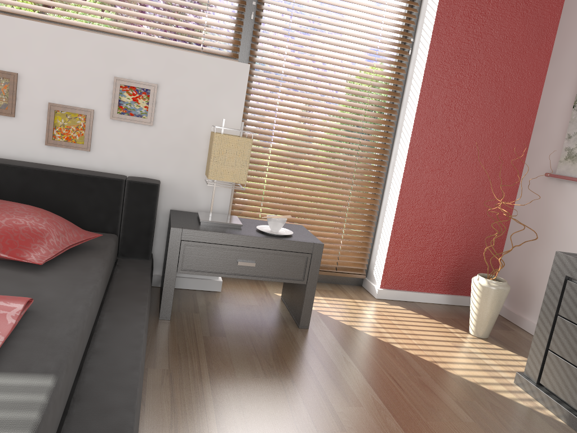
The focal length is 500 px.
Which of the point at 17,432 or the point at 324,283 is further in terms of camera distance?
the point at 324,283

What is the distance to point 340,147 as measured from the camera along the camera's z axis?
3.06m

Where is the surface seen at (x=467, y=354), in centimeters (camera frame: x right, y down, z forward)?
(87, 67, 241)

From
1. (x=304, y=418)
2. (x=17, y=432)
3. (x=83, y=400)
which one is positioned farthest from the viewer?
(x=304, y=418)

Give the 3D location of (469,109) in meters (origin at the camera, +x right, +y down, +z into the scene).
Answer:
(1.07, -0.63, 2.95)

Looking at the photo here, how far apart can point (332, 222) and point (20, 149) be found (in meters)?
1.75

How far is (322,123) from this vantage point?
9.67 feet

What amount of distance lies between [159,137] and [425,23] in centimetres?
166

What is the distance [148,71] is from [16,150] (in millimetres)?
721

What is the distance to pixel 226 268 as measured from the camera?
2.24 m

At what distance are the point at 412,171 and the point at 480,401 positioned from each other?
1.40m

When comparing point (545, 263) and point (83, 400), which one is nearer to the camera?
point (83, 400)

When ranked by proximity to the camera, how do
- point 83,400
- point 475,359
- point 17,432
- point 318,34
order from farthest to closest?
point 318,34 > point 475,359 > point 83,400 > point 17,432

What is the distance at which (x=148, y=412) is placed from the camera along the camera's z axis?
5.01ft

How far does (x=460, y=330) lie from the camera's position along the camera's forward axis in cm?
273

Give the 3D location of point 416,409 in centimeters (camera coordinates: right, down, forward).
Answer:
(47, 70, 182)

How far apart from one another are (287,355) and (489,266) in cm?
174

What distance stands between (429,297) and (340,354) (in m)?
1.17

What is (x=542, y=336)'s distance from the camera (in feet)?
6.83

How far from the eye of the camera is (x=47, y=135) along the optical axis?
2.36 metres

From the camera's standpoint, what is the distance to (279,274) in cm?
231

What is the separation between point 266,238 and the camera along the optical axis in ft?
7.39
